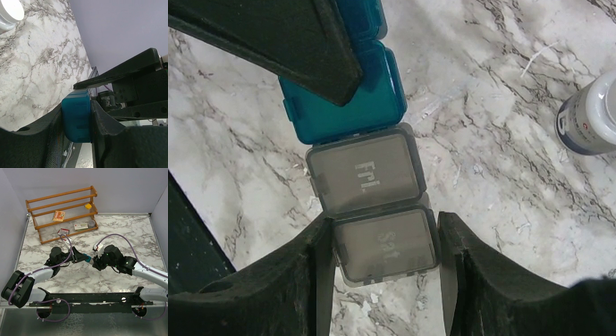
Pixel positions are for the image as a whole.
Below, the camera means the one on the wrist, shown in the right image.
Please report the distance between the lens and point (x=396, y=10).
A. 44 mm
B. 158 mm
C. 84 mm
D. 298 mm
D
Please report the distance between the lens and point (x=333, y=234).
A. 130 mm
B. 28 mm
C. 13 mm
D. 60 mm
A
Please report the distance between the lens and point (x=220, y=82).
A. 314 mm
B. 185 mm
A
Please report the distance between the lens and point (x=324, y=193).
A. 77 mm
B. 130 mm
B
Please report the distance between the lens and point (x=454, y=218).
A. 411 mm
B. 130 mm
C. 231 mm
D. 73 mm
B
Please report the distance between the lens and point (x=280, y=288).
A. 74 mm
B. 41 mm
A
